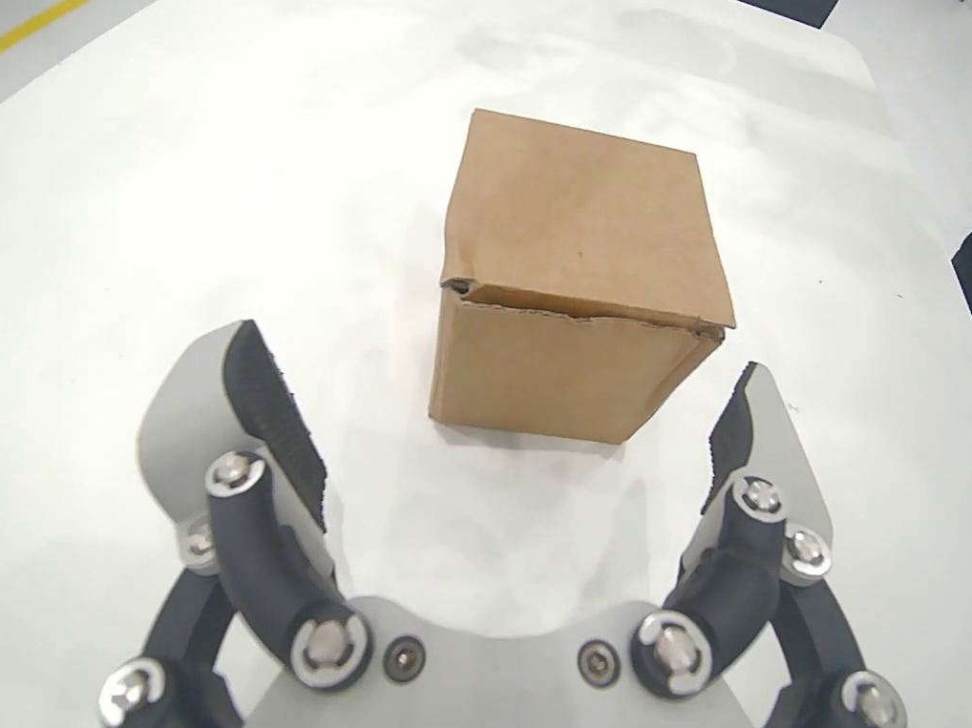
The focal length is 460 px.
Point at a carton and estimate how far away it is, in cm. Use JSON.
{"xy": [581, 282], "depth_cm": 11.6}
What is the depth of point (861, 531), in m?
0.180
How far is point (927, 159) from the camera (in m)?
1.833
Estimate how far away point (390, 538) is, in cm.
15.8
